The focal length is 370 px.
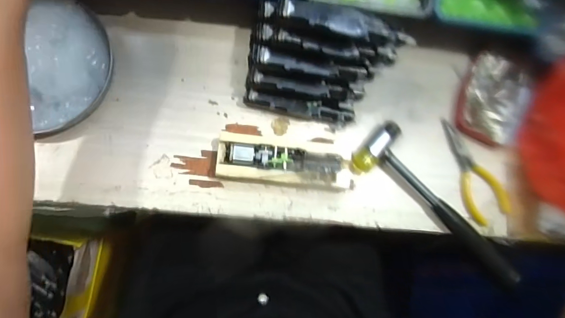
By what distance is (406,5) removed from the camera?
39.4cm

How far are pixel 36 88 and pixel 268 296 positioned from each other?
12.65 inches

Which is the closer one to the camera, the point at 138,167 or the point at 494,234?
the point at 138,167

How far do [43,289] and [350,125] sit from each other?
74.2 cm

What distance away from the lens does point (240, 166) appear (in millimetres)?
369

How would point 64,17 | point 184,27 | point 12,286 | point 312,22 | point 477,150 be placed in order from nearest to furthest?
point 12,286 < point 312,22 < point 64,17 < point 184,27 < point 477,150

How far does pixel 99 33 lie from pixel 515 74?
1.558 feet

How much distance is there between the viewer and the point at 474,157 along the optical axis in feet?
1.541

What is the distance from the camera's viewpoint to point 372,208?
1.338ft

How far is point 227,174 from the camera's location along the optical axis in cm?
36.8

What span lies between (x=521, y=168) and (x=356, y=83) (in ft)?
0.783

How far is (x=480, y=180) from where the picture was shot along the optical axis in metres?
0.428

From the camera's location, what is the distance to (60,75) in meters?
0.354

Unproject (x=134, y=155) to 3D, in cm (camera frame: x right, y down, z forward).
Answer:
(-15.1, -0.4, 37.5)

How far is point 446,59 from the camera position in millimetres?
458

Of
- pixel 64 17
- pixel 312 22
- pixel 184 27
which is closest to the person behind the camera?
pixel 312 22

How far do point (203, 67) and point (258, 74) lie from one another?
7.1 centimetres

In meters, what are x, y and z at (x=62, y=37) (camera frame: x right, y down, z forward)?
(-0.210, -0.116, 0.353)

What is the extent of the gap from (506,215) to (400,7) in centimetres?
26.9

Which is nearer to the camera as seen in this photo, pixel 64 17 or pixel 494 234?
pixel 64 17

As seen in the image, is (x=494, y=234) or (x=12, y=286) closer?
(x=12, y=286)

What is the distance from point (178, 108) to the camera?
0.389 meters

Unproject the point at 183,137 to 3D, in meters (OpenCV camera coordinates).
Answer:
(-0.104, -0.023, 0.386)
